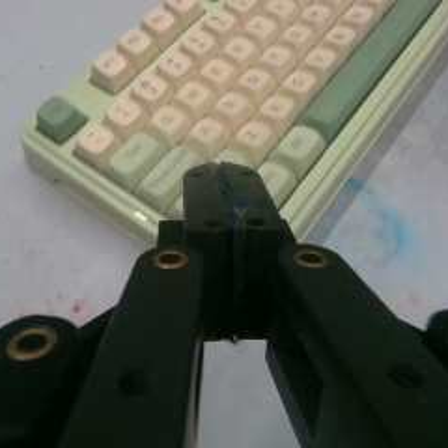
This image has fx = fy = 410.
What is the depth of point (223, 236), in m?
0.087
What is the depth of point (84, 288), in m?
0.187
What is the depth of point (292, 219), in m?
0.166
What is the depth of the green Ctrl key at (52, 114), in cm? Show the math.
Actual span ≈ 1.9 cm
Edges: (42, 104), (71, 133)
Span in the image = sqrt((71 - 42)^2 + (133 - 104)^2) = 41 px
Depth = focal length * actual span / span in the image = 410 * 1.9 / 41 = 19.0 cm
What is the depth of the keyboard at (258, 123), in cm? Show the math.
Actual span ≈ 17.6 cm
Edges: (25, 123), (385, 123)
Span in the image = 385 - 25 = 360 px
Depth = focal length * actual span / span in the image = 410 * 17.6 / 360 = 20.0 cm
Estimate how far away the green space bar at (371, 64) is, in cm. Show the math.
Actual span ≈ 1.6 cm
Edges: (356, 52), (383, 73)
Span in the image = sqrt((383 - 356)^2 + (73 - 52)^2) = 34 px
Depth = focal length * actual span / span in the image = 410 * 1.6 / 34 = 19.3 cm
